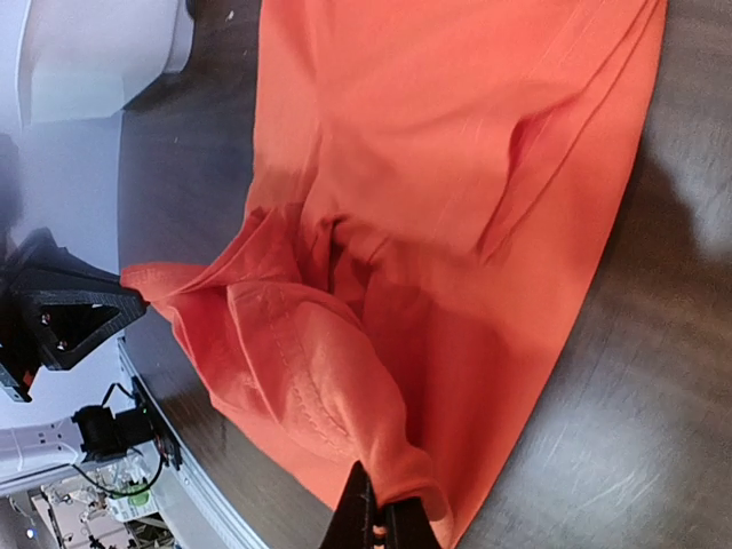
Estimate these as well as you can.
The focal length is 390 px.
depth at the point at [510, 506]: 15.9 cm.
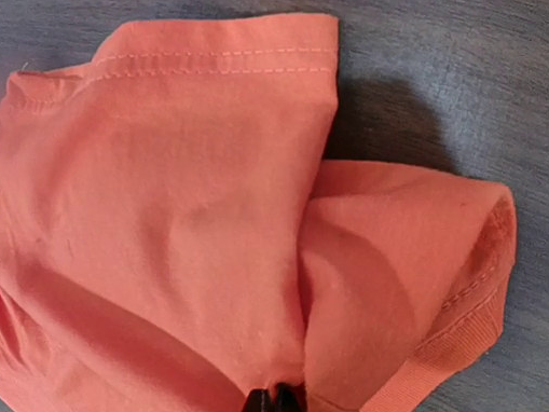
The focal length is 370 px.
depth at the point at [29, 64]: 14.6 cm.
